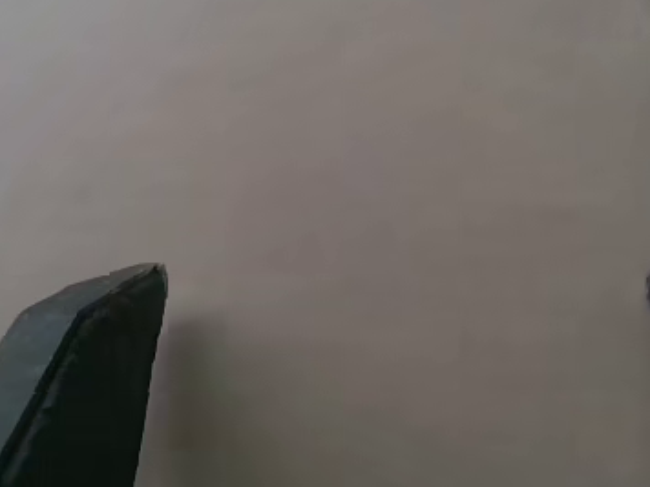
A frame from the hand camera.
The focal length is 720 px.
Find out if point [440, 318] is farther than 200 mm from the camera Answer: No.
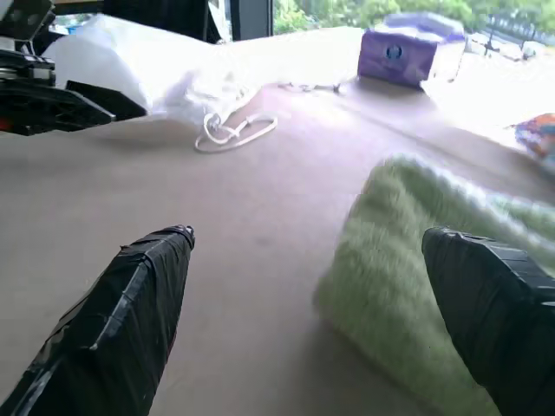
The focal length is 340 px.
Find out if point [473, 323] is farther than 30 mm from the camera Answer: Yes.
